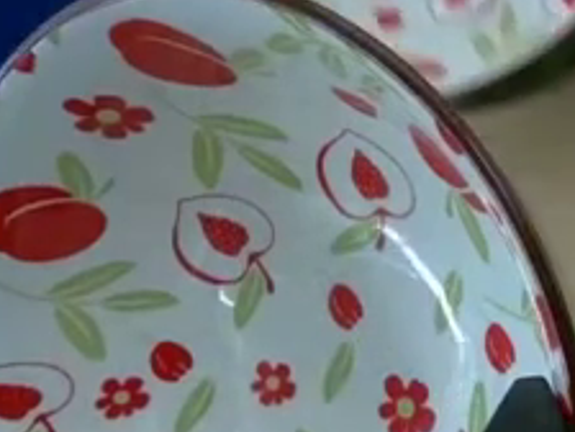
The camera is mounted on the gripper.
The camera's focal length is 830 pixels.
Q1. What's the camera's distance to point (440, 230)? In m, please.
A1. ~0.129m.

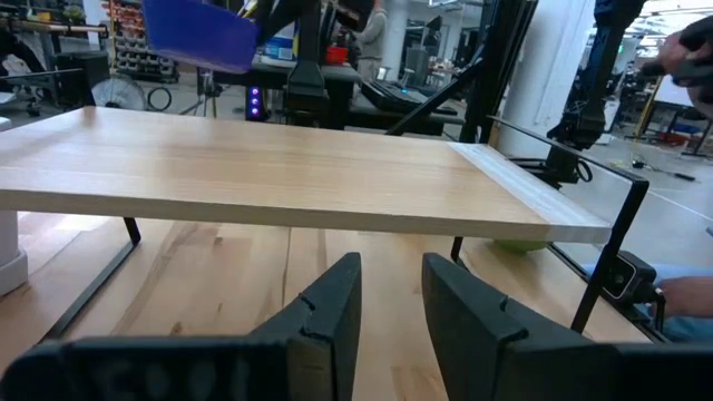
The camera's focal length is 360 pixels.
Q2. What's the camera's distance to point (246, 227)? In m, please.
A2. ~0.451m.

